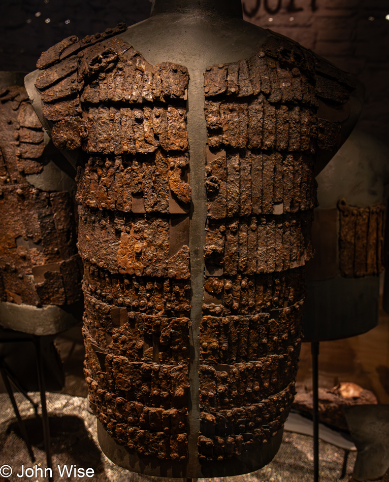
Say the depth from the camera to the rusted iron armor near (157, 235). 36.9 inches
